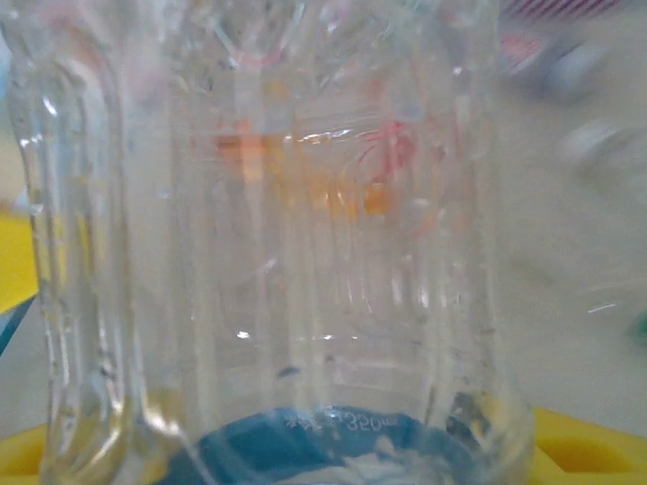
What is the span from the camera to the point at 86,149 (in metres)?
0.22

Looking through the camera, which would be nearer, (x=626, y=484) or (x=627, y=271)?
(x=626, y=484)

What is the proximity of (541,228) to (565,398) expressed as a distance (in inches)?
4.81

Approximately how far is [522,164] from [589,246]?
86 millimetres

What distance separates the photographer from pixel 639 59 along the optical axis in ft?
1.15

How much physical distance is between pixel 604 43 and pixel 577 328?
24.4 cm

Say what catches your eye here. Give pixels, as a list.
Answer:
- clear bottle (268, 259)

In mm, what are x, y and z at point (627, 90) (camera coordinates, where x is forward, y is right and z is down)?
(345, 234, -117)

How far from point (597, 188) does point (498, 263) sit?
88 mm

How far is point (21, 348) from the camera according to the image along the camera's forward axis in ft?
2.04

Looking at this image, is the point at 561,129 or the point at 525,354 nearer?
the point at 525,354

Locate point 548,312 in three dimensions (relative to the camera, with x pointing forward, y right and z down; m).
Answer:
(0.307, 0.156, 0.048)

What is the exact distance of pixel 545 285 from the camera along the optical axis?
315 millimetres

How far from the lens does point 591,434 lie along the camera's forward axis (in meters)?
0.07

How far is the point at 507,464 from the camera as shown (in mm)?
64

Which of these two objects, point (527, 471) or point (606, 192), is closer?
point (527, 471)

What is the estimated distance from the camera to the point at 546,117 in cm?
36.7

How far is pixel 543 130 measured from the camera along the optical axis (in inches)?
14.36
